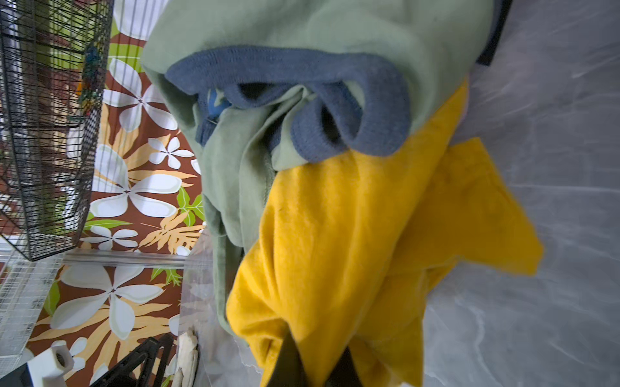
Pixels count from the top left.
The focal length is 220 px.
- Quick one: depth of the point at <173, 153> (mm)? Number only.
= 544
- Find the distance between the point at <495, 374> and the point at <265, 54>. Measure in mm. Number only.
= 211
- What is the distance between the camera and the point at <385, 27> (mm)? Number only.
= 67
- Based on this photo, what's the distance between the point at <312, 163> and the point at <385, 27> (mm)? Number only.
= 49
- Tell me the distance from the viewpoint to the point at <129, 249>. Measure in mm. Number only.
= 763
- I'd like the distance from the camera to the point at <495, 374>. Measure in mm. Number only.
= 132
